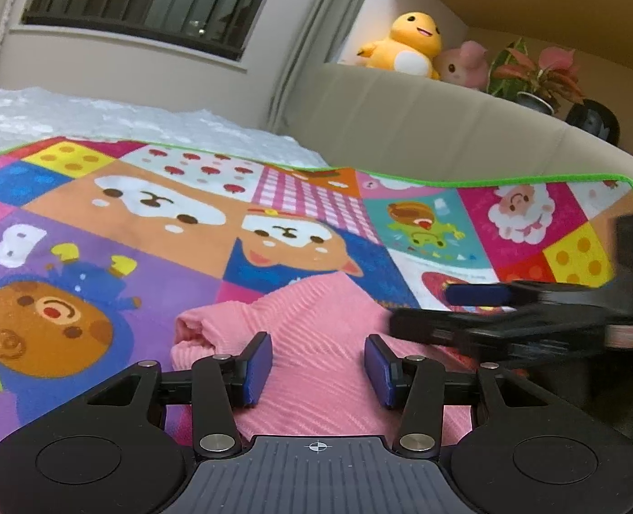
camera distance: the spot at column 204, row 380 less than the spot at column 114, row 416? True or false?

False

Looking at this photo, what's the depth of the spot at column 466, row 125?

60.8 cm

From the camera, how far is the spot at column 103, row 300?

17.0 cm

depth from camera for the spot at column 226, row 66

163.9 cm

